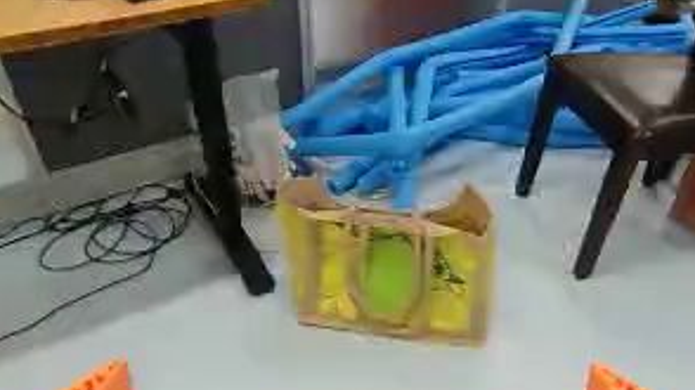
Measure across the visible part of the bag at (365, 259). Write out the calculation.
Physical size ≈ 46.1 cm
Edges: (286, 254), (489, 267)
Apparent size = √((489 − 286)² + (267 − 254)²) = 203 px
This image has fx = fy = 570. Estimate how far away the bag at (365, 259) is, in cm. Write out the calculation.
Distance = focal length × physical size ÷ apparent size = 570 × 46.1 ÷ 203 = 129.4 cm
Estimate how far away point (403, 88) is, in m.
1.860
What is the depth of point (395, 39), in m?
1.981
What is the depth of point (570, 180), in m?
1.844
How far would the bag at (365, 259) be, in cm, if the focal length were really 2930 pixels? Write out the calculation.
Distance = focal length × physical size ÷ apparent size = 2930 × 46.1 ÷ 203 = 665.4 cm
